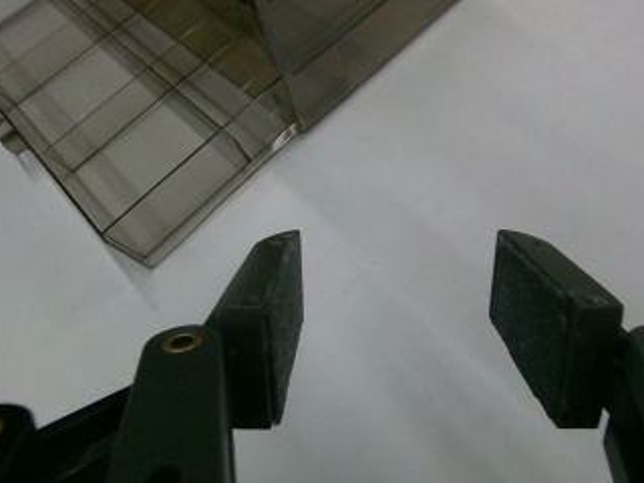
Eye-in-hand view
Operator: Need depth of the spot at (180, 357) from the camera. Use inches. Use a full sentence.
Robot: Relative to the camera, the spot at (180, 357) sits at a depth of 2.6 inches.
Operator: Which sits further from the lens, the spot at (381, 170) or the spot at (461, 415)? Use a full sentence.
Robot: Measured from the camera, the farther of the spot at (461, 415) and the spot at (381, 170) is the spot at (381, 170).
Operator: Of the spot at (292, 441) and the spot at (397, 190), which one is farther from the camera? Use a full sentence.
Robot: Looking at the spot at (397, 190) and the spot at (292, 441), the one further back is the spot at (397, 190).
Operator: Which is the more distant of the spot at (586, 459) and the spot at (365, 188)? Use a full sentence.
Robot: In terms of distance to the camera, between the spot at (586, 459) and the spot at (365, 188) the larger belongs to the spot at (365, 188).
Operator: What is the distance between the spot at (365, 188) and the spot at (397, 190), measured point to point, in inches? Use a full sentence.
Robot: Taking depth into account, the spot at (365, 188) and the spot at (397, 190) are 0.6 inches apart.
